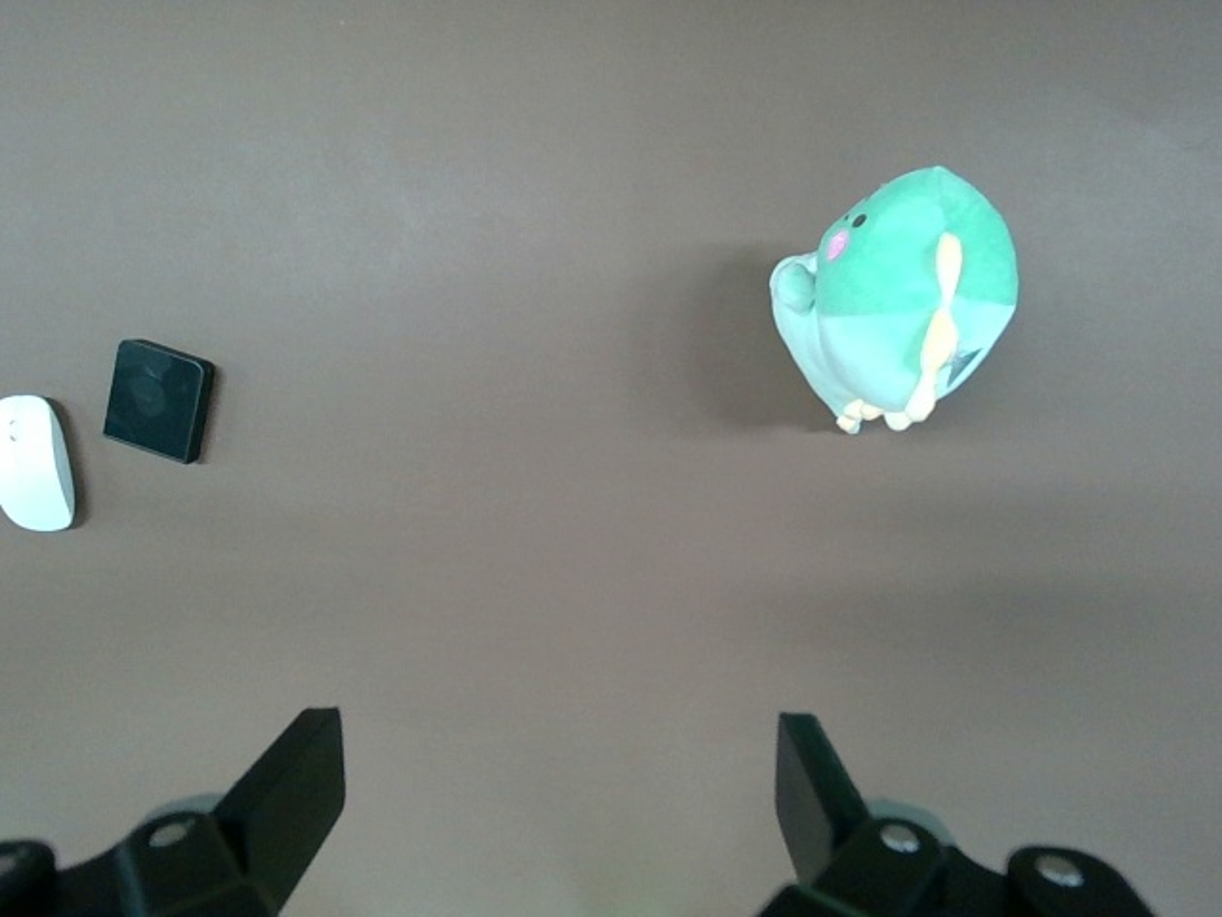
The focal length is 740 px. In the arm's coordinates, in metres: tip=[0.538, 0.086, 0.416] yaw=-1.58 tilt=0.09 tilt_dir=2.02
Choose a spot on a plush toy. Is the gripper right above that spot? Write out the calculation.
Plush toy: at (888, 314)
Spot straight below the gripper: (640, 454)
Gap right in the image ≈ 0.134 m
Gap up in the image ≈ 0.099 m
Image right, in the arm's axes = (cos(yaw), sin(yaw)) = (cos(-1.58), sin(-1.58)) = (-0.009, -1.000)
Image up, in the arm's axes = (-sin(yaw), cos(yaw)) = (1.000, -0.009)
Move = gap right × image right + gap up × image up = 0.134 × (-0.009, -1.000) + 0.099 × (1.000, -0.009) = (0.098, -0.135) m
Goal = tip + move = (0.538, 0.086) + (0.098, -0.135) = (0.636, -0.049) m
Length of the move = √(0.098² + (-0.135)²) = 0.167 m
Lined up (within 0.02 m)? 0.167 ≥ 0.02, so no
